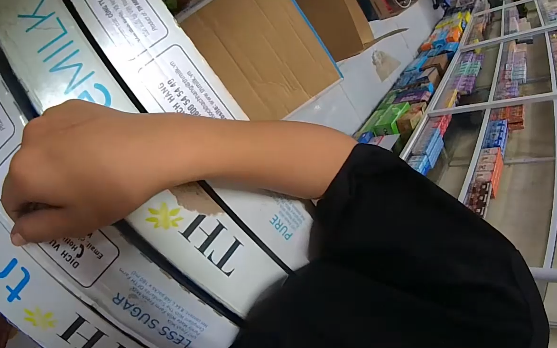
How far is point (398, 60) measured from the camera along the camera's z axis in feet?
6.418

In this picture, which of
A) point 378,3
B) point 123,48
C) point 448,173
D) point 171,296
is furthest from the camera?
point 448,173

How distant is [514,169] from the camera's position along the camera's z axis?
3.834ft

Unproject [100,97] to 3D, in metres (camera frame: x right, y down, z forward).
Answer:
(-0.129, -0.051, 0.178)

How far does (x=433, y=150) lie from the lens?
4.195 ft

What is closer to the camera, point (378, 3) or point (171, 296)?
point (171, 296)

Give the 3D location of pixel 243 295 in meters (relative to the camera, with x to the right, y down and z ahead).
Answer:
(-0.030, 0.110, 0.248)

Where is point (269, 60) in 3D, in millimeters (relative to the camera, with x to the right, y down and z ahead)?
(-18, -221, 544)

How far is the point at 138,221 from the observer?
193mm

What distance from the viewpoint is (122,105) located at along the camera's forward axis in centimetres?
18.9

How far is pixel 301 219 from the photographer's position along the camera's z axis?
0.939 feet

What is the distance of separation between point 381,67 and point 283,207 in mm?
1926

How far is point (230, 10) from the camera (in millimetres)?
505

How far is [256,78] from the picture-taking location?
55.5 centimetres

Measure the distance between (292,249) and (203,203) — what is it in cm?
10.4

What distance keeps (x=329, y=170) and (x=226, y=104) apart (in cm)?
10.2

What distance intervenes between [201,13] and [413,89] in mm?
1502

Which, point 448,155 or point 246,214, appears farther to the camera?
point 448,155

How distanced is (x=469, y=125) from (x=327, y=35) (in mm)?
1608

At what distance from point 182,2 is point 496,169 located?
119.0 centimetres

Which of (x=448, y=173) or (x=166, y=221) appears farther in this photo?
(x=448, y=173)

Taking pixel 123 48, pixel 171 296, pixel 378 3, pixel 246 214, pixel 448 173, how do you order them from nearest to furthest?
pixel 123 48 < pixel 171 296 < pixel 246 214 < pixel 378 3 < pixel 448 173

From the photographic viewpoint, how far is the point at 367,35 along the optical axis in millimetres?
967
